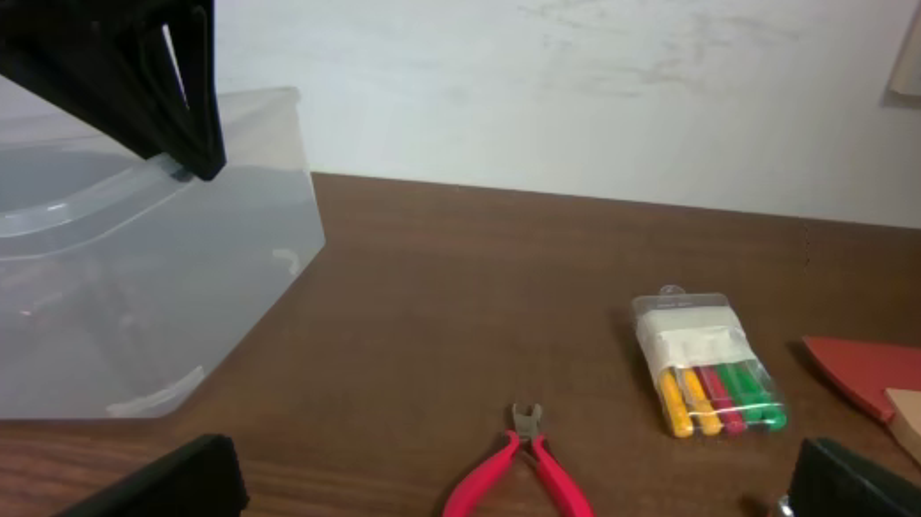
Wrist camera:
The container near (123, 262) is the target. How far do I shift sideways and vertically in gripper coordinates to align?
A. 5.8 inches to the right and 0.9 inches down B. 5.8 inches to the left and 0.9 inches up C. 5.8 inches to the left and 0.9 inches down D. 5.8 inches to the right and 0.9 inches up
C
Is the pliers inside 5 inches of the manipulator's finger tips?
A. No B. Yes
A
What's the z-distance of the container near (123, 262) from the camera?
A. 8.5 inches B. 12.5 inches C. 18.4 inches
A
